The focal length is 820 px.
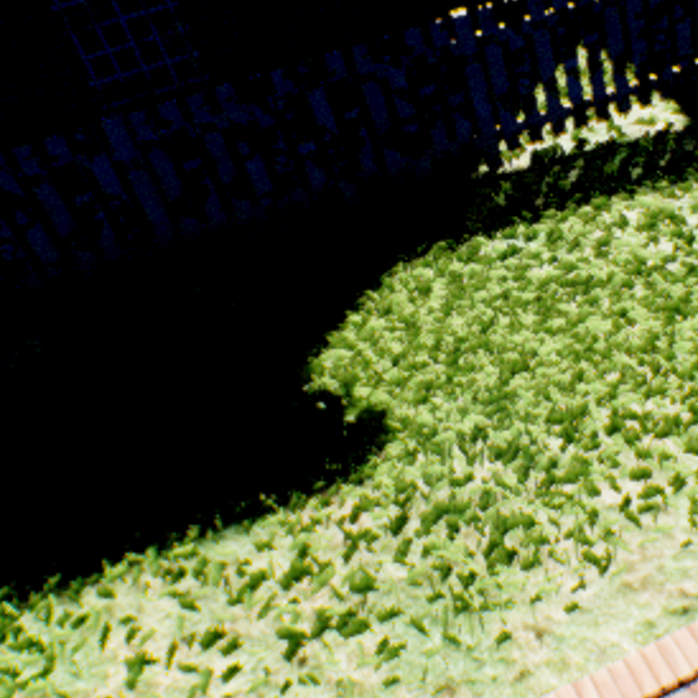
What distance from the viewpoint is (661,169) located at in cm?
598

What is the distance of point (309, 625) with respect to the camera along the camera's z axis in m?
3.91

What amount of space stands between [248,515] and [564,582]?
1666mm

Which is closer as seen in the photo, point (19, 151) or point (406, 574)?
point (406, 574)

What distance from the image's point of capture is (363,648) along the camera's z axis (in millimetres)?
3652

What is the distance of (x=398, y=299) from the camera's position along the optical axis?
5.37 m

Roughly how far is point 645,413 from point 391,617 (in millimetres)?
1575

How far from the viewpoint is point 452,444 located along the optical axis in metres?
4.32

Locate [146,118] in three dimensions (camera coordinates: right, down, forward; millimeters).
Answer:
(-1402, -1688, 6069)

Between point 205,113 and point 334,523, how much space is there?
333cm

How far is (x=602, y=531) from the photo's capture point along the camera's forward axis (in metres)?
3.64

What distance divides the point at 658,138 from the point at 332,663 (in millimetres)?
4790

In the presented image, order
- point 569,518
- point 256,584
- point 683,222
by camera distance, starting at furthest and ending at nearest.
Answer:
point 683,222, point 256,584, point 569,518

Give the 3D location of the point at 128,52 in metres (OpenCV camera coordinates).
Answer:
(-2.20, -3.10, 8.65)

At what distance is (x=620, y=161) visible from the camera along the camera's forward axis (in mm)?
6220

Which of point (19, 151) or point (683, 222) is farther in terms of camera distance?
point (19, 151)

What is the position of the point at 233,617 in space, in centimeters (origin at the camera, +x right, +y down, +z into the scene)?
(-47, 117, 400)

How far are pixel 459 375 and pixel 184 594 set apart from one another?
169 cm

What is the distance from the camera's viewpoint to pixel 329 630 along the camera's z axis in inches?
152

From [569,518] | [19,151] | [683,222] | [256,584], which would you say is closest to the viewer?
[569,518]

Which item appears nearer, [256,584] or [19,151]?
[256,584]

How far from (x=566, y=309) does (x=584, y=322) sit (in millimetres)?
211

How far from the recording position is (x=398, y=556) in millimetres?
3894
